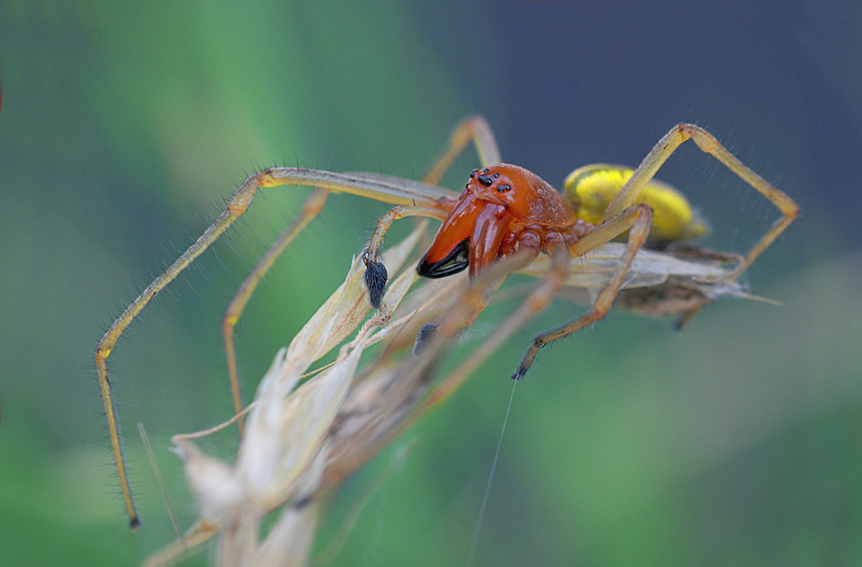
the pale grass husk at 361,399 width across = 5 millimetres.
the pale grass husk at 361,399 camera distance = 32 millimetres.
